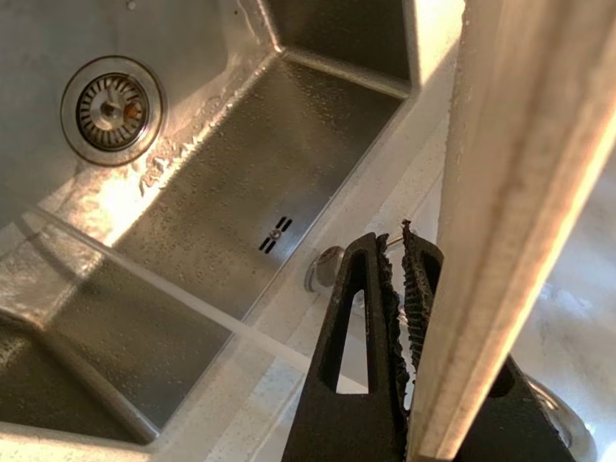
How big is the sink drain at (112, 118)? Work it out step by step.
True size ≈ 11.4 cm
Endpoints: (112, 57), (112, 165)
Size in the image = 165 - 57 = 108 px
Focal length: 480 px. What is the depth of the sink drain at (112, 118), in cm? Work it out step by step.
Distance from the camera = focal length × true size / size in the image = 480 × 11.4 / 108 = 50.7 cm
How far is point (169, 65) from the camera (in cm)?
53.6
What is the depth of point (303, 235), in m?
0.544
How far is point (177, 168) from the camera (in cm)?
60.1
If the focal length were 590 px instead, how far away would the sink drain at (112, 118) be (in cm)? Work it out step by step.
Distance from the camera = focal length × true size / size in the image = 590 × 11.4 / 108 = 62.3 cm
